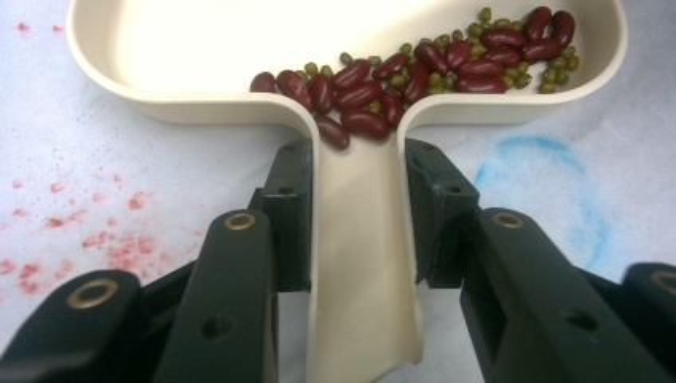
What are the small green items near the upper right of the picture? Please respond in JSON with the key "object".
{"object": "mung beans"}
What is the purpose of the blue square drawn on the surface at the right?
The blue mark is roughly circular, not square.
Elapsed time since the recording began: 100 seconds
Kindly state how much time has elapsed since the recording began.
100 seconds
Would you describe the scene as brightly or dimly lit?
The scene is brightly lit, with the upper left of the container appearing washed out.
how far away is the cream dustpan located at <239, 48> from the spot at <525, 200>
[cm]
10.8 centimeters
